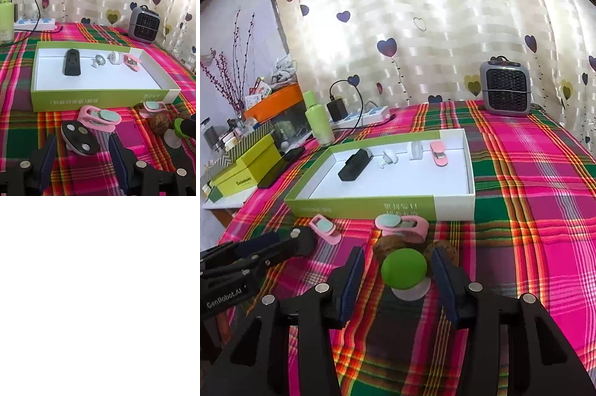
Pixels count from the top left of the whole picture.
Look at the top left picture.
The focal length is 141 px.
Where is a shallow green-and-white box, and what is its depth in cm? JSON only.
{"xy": [101, 99], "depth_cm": 17.5}
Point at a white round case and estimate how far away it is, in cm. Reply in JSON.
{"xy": [116, 57], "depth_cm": 27.0}
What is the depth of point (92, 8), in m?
0.508
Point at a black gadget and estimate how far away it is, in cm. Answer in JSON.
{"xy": [72, 63], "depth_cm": 22.8}
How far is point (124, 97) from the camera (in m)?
0.182
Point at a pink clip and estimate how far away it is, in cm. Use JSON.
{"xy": [98, 121], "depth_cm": 15.7}
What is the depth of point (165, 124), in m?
0.162
